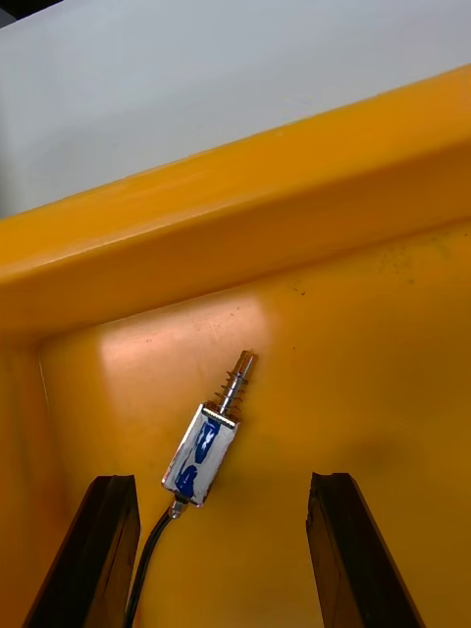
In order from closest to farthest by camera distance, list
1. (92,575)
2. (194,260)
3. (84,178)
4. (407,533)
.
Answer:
(92,575) < (194,260) < (407,533) < (84,178)

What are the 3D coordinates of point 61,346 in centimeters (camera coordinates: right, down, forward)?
(-6.7, 1.7, 15.7)

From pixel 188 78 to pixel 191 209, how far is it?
109mm

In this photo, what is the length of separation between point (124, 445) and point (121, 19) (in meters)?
0.18

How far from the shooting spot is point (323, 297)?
141mm

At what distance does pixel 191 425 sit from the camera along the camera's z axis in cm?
13.2

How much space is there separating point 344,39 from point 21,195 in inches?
5.94

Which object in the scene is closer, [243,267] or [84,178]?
[243,267]

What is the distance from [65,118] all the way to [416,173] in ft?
0.50

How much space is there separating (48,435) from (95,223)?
10.3 centimetres

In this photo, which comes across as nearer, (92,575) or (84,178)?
(92,575)

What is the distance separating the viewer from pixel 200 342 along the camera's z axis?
147 millimetres

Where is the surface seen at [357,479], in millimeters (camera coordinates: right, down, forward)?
(46, 61, 133)

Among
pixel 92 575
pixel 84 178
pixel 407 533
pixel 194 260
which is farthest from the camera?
pixel 84 178

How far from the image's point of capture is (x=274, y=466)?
138 millimetres

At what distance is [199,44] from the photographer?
163 mm

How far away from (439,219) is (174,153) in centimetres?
10.4

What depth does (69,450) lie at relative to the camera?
0.15m

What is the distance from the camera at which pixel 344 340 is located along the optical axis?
139 mm

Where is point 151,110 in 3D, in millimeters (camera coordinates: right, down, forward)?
(-32, -83, 163)

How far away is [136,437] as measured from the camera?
0.15 metres

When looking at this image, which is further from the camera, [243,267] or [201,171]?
[243,267]

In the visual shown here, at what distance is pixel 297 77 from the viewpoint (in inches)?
6.06
